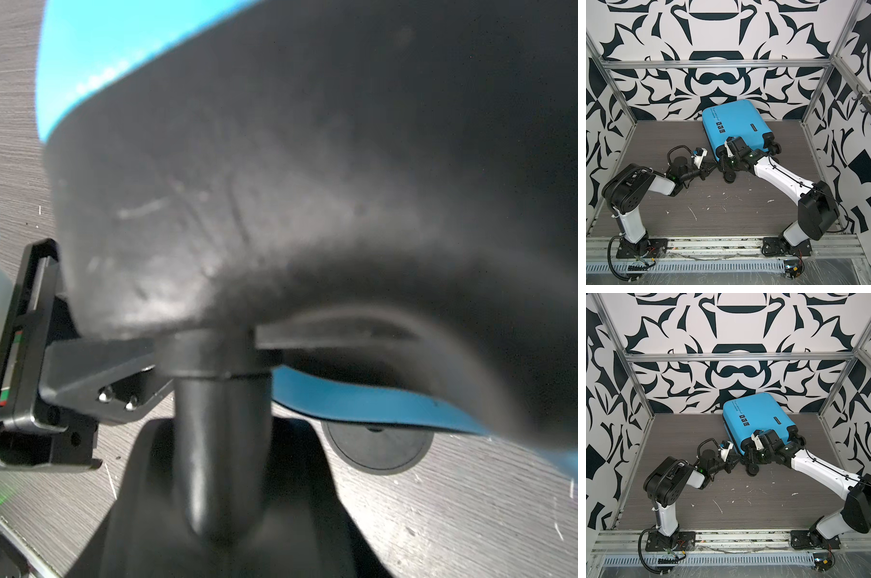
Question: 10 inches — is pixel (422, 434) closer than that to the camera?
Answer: Yes.

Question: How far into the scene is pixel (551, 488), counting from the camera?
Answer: The camera sees pixel (551, 488) at a depth of 8.0 inches.

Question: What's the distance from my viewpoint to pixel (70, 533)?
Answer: The range from the camera to pixel (70, 533) is 11.8 inches.

